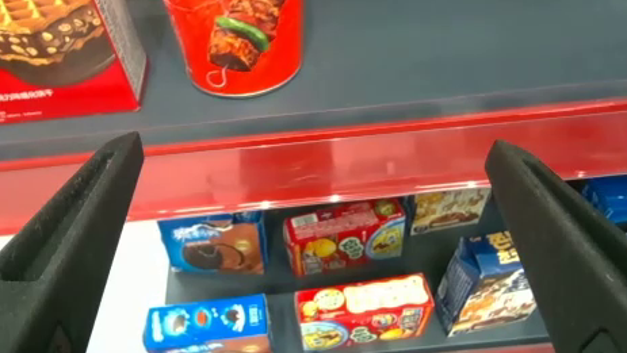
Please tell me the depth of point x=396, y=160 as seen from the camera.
22.3 cm
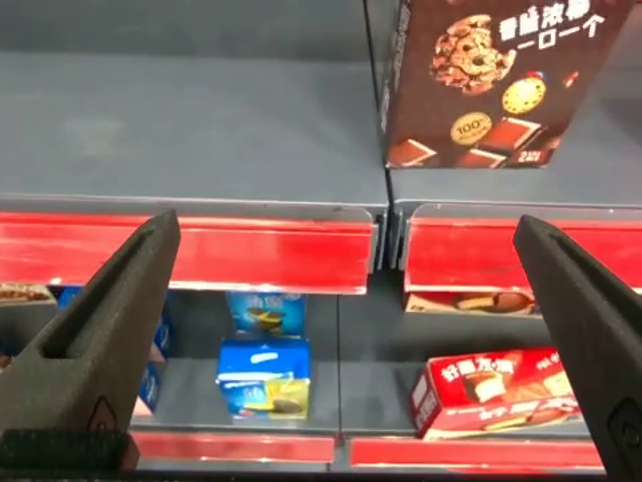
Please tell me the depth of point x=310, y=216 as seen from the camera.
22.4 cm
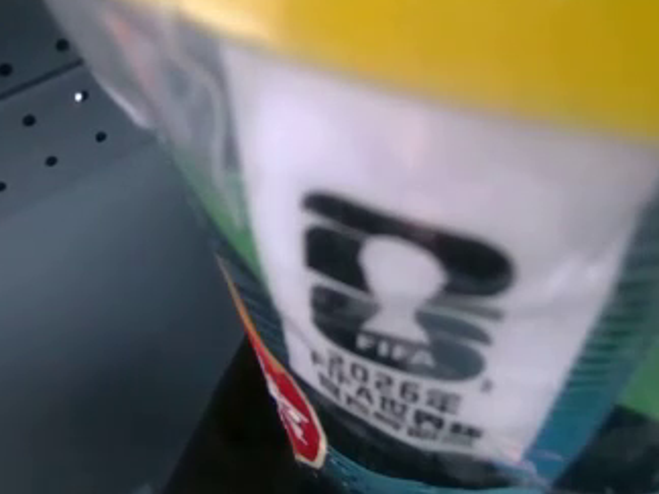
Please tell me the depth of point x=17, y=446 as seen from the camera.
24.7 cm
